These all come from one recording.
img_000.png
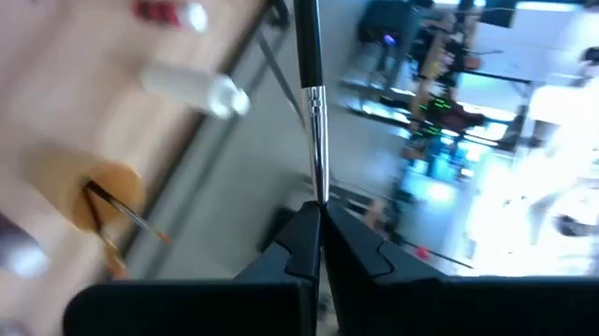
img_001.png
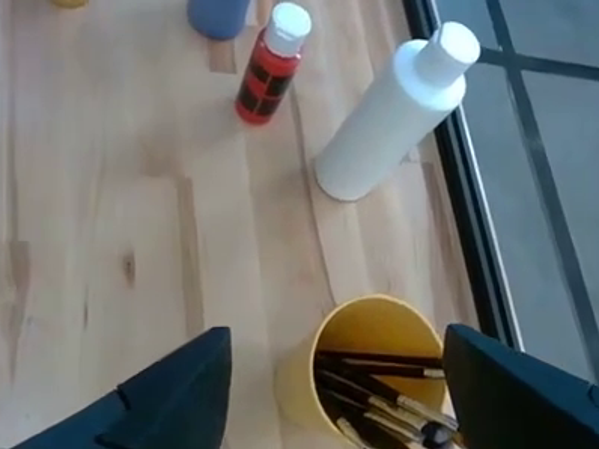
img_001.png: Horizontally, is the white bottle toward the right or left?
right
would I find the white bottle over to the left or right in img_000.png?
left
